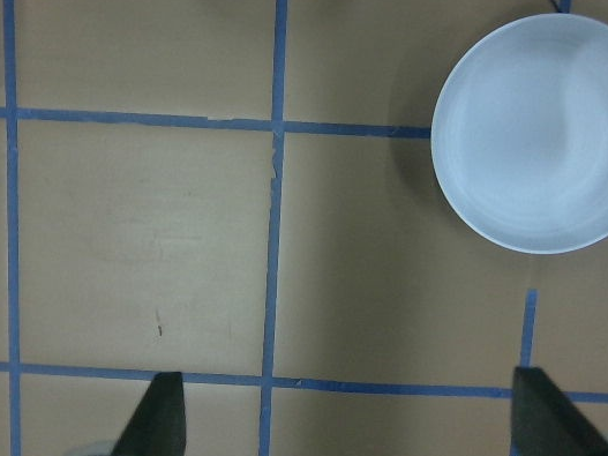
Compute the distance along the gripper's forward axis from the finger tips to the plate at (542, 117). The plate at (542, 117) is 33.0 centimeters ahead.
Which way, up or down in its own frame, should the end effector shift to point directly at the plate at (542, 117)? Move up.
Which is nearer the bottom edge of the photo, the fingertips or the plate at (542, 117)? The fingertips are nearer the bottom of the photo than the plate at (542, 117).
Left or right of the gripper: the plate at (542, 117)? Right, no doubt.
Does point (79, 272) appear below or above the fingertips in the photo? In the photo, point (79, 272) is above the fingertips.
